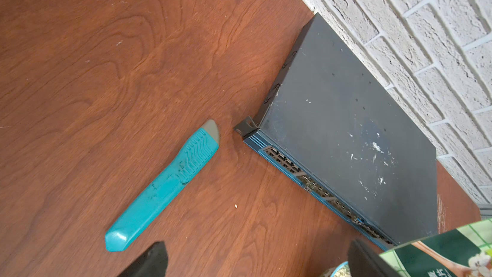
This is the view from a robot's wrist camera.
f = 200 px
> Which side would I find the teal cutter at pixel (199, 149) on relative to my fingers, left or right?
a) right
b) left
b
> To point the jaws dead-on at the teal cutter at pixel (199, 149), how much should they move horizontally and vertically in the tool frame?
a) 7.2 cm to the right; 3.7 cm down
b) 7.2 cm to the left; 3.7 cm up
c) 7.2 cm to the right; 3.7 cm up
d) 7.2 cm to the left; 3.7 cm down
d
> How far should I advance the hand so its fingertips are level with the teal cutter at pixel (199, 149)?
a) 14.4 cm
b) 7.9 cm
a
